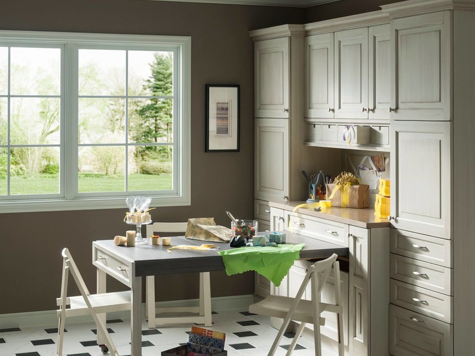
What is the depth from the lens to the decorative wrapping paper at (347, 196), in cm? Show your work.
Edge pixels: (326, 195), (369, 196)
True size parallel to the image plane ≈ 30.6 cm
Apparent size = √((369 − 326)² + (196 − 195)²) = 43 px
Focal length ≈ 750 px
Depth = focal length × true size / apparent size = 750 × 30.6 / 43 = 533.7 cm
